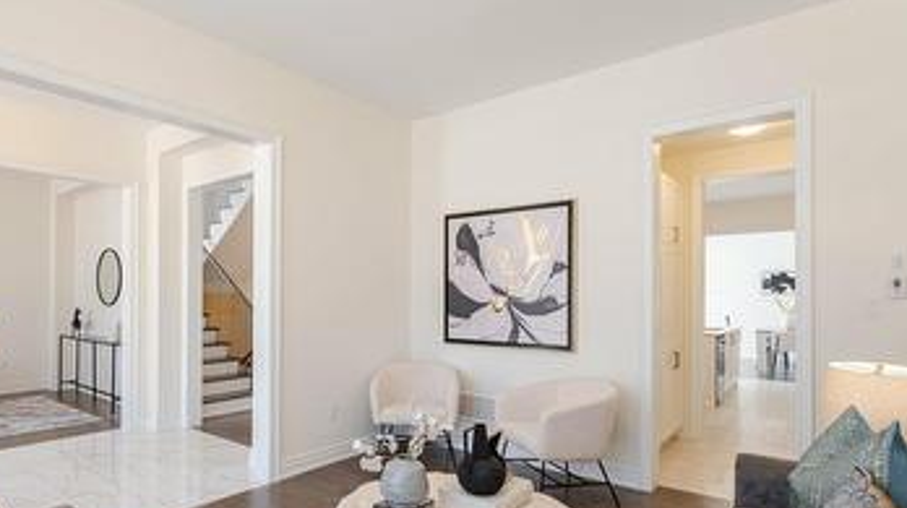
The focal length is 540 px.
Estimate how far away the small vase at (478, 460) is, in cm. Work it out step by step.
Edges: (481, 423), (481, 496)
Real size ≈ 29.1 cm
Size in the image = 496 − 423 = 73 px
Depth = focal length × real size / size in the image = 540 × 29.1 / 73 = 215.3 cm
